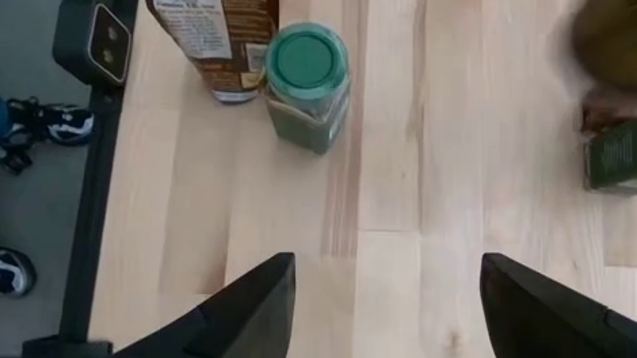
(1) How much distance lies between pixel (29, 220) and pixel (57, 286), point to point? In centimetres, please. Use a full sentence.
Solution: The distance separating pixel (29, 220) and pixel (57, 286) is roughly 19 cm.
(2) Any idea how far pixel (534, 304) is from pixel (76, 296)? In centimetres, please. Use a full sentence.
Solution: The distance separating pixel (534, 304) and pixel (76, 296) is roughly 32 cm.
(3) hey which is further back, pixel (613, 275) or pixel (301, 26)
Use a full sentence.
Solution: Between pixel (613, 275) and pixel (301, 26), the more distant from the lens is pixel (613, 275).
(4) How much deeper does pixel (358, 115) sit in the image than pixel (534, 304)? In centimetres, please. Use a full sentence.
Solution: The distance from the camera to pixel (358, 115) exceeds that to pixel (534, 304) by 26 cm.
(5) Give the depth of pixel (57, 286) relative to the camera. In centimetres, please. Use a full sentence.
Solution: Looking through the camera, pixel (57, 286) is about 111 cm away.
